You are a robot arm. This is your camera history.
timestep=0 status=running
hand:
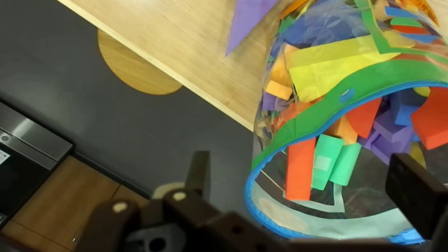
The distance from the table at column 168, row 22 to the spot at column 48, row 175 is 2.37 m.
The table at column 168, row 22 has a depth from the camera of 0.63 m.
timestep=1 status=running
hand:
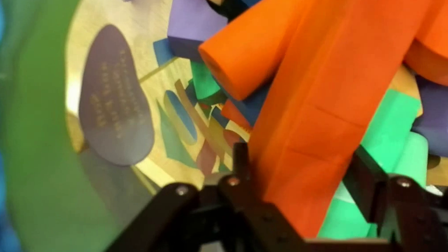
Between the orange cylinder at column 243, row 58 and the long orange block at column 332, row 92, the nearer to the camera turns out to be the long orange block.
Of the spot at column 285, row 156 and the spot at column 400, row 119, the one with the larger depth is the spot at column 400, row 119.
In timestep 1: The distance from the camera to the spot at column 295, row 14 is 0.16 m.
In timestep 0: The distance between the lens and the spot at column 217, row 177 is 2.53 m.
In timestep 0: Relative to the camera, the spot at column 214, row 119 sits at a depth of 2.16 m.
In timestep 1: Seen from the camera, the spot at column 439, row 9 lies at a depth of 0.15 m.
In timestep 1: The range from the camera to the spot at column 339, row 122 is 0.14 m.
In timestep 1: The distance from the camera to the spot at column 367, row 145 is 0.16 m.
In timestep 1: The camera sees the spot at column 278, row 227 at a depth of 0.09 m.
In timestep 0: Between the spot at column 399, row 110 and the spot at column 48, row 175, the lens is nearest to the spot at column 399, row 110.
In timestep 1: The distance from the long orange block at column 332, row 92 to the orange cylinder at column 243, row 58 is 0.05 m.
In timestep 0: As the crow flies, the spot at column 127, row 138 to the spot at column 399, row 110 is 2.32 m.
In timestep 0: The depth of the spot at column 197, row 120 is 2.21 m.
